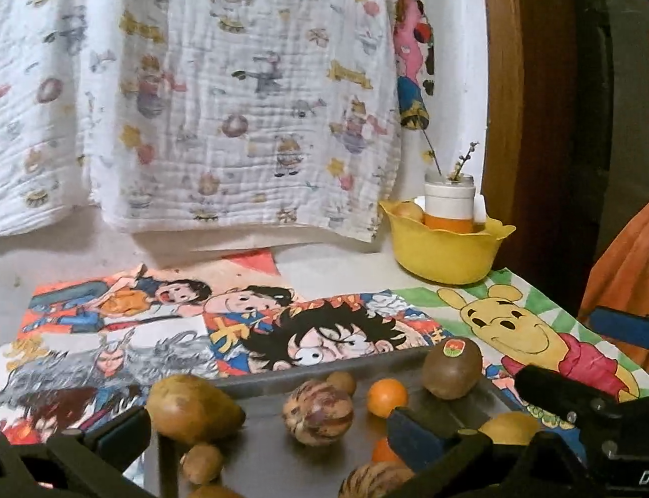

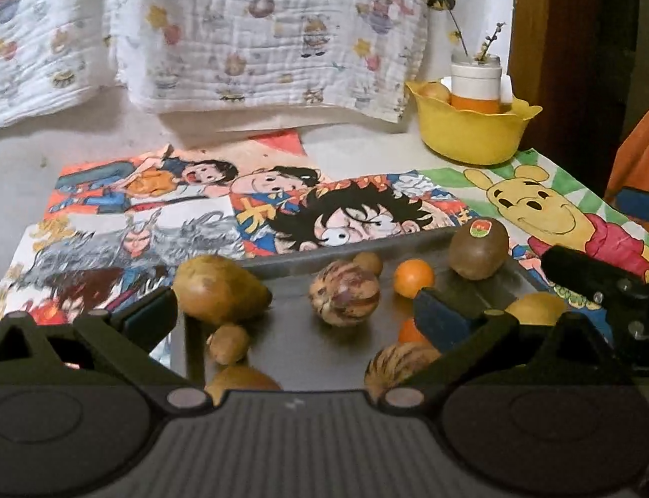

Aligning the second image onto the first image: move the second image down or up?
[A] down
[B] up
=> [A] down
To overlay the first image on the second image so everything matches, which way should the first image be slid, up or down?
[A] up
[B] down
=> [A] up
